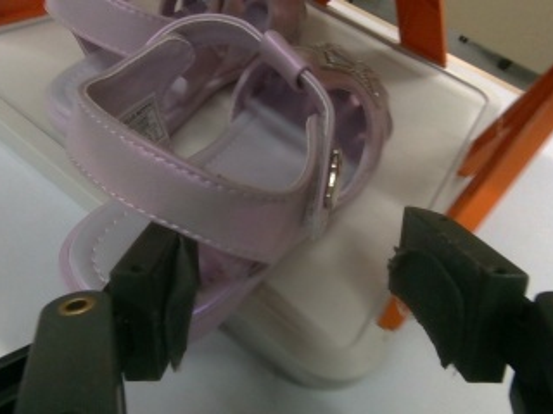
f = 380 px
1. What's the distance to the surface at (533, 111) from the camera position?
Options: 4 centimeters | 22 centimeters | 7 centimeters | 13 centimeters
13 centimeters
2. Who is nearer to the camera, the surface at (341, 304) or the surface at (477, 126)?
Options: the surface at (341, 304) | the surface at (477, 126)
the surface at (341, 304)
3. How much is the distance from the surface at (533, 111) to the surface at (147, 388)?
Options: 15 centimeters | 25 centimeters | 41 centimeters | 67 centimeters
15 centimeters
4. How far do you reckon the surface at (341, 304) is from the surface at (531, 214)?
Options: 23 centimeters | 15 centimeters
15 centimeters
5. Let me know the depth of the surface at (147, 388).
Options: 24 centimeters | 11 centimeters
11 centimeters
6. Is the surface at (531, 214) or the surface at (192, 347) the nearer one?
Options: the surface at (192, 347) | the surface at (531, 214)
the surface at (192, 347)
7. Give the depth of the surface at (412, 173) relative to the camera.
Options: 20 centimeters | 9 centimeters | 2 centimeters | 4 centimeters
20 centimeters
